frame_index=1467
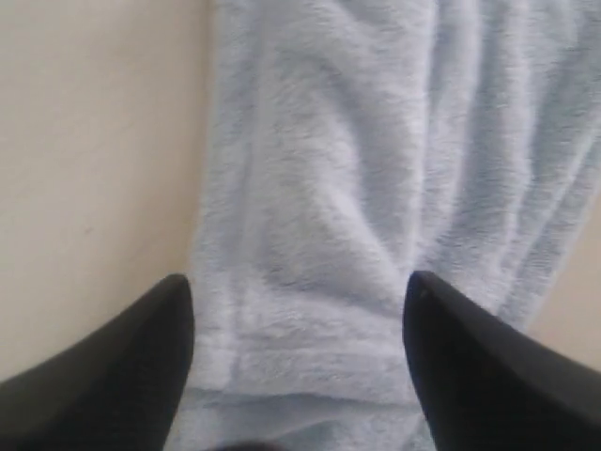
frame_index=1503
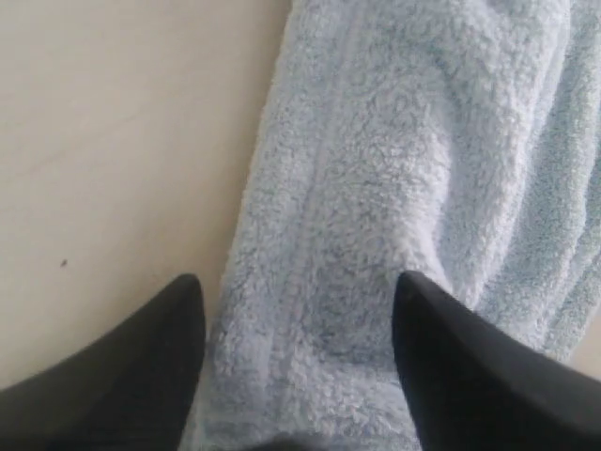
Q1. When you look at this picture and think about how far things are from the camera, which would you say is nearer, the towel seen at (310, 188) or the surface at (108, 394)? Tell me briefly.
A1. Should be the surface at (108, 394).

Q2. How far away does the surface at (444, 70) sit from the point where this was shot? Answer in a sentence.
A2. The depth is 145 mm.

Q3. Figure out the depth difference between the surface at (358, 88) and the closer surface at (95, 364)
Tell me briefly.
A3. Roughly 70 mm farther from the camera.

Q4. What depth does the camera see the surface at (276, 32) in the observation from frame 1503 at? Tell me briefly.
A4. Roughly 137 mm from the viewpoint.

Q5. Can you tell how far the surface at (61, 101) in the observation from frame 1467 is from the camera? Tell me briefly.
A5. 177 mm, roughly.

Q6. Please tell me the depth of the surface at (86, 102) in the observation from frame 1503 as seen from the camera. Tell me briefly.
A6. Depth: 118 mm.

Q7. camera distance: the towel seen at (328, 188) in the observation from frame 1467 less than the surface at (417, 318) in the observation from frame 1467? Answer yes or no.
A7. no

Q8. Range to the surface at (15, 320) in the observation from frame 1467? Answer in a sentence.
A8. I'd say 174 mm.

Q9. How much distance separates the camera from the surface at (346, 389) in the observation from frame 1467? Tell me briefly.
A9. Estimated at 202 mm.

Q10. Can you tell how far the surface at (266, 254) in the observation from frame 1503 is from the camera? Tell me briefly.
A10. Around 137 mm.

